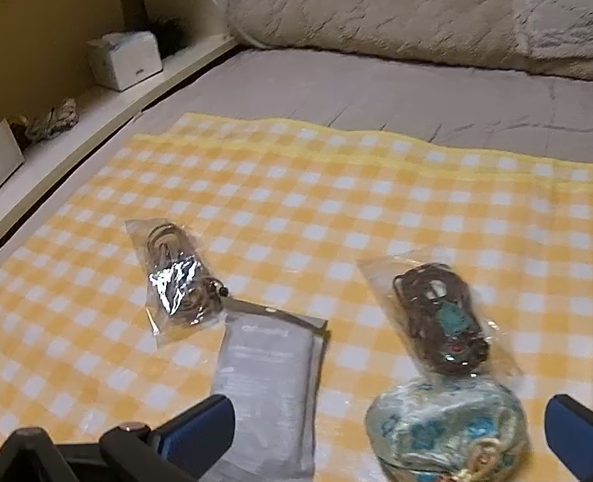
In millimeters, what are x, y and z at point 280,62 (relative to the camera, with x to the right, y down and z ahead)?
(-37, -307, 792)

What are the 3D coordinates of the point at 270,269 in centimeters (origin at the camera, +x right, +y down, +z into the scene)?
(-2.2, 2.4, 40.9)

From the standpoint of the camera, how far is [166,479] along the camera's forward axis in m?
0.07

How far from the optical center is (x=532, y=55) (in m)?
0.63

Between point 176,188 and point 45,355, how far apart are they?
0.24 meters

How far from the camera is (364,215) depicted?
1.458 ft

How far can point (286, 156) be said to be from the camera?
537mm

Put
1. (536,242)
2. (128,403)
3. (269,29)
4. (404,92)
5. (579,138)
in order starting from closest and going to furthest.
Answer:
(128,403), (536,242), (579,138), (404,92), (269,29)

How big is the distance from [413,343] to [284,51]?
0.67 metres

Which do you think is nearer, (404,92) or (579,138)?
(579,138)

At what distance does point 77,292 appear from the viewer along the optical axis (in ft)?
1.37

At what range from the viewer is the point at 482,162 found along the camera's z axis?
0.47m

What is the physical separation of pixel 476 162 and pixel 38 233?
1.637 ft

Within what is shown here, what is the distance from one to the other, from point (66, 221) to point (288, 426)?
380 mm

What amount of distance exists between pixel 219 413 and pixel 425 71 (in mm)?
690

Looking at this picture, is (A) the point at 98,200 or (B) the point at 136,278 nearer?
(B) the point at 136,278

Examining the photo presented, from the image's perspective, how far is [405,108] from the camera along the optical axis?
60.2cm

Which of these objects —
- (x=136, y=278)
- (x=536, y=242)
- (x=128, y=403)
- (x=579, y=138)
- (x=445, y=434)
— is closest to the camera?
(x=445, y=434)

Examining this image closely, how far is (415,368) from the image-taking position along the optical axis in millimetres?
309

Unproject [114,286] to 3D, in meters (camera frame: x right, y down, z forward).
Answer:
(-0.169, 0.038, 0.418)

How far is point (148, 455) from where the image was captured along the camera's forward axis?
0.08m

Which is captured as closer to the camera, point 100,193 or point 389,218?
point 389,218

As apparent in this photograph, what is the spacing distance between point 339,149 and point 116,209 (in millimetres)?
260
